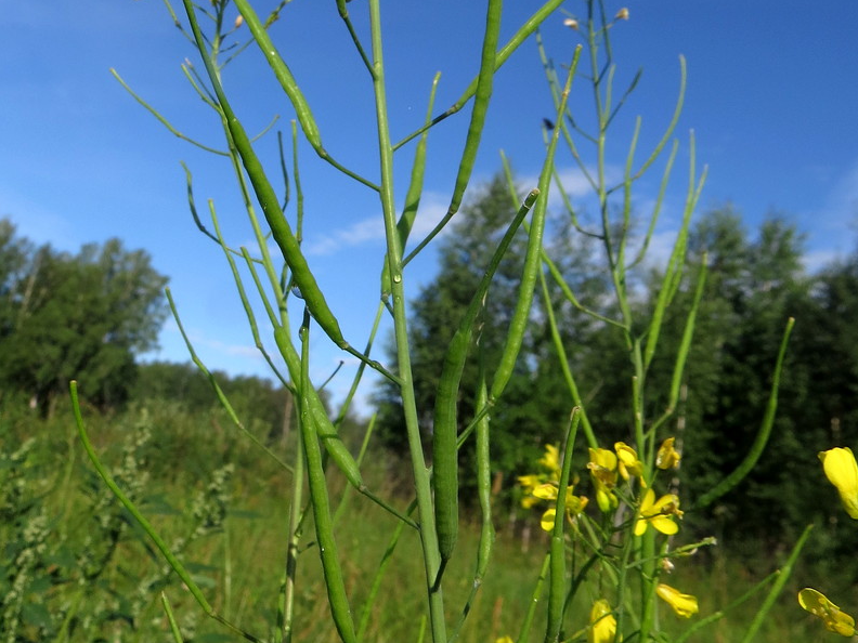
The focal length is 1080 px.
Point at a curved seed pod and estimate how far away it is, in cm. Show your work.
Pixel: (449, 404)
Edge pixels: (437, 582), (531, 192)
Size in pixels = sqrt((531 - 437)^2 + (582 - 192)^2) = 401 px
Actual size ≈ 6.1 cm
Distance = focal length * actual size / size in pixels = 1080 * 6.1 / 401 = 16.4 cm
